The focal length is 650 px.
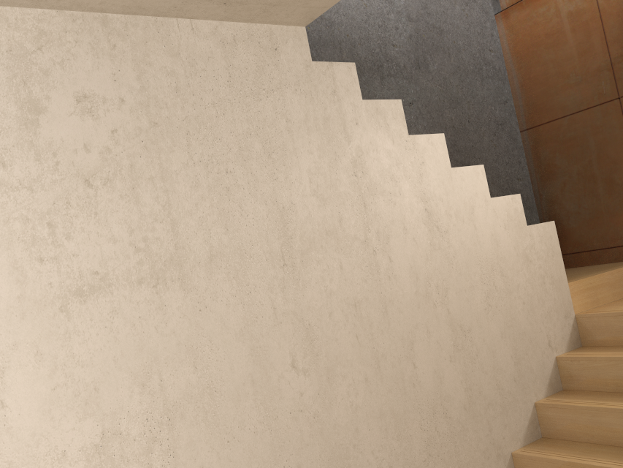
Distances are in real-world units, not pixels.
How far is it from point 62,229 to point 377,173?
4.77 feet

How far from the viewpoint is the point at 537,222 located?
4.93 metres

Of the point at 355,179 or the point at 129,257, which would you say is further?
the point at 355,179

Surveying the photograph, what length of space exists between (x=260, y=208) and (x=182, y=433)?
911 millimetres

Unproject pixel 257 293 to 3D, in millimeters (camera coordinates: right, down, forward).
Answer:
(-214, 235, 2550)

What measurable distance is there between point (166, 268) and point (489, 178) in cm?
302

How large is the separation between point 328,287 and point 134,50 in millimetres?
1222

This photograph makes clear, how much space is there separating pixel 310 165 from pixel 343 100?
0.39 m

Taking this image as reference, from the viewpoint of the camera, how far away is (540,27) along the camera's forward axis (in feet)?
15.6

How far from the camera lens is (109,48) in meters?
2.36

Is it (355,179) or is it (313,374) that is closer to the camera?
(313,374)

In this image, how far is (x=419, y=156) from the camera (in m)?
3.19

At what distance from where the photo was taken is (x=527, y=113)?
492 centimetres

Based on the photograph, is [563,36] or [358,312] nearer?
[358,312]

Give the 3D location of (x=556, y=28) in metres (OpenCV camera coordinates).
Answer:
(1.74, -1.45, 4.64)

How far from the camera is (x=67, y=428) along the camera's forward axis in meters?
2.07

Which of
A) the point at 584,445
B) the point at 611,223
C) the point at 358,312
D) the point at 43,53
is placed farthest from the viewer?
the point at 611,223

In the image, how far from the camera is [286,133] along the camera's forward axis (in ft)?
9.03

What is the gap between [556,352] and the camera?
3.54 m

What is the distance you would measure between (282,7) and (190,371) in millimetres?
1488

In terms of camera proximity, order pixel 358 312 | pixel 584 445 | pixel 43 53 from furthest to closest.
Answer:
1. pixel 584 445
2. pixel 358 312
3. pixel 43 53

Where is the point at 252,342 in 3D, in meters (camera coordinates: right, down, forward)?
(-0.23, 0.42, 2.50)

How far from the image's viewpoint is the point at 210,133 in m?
2.54
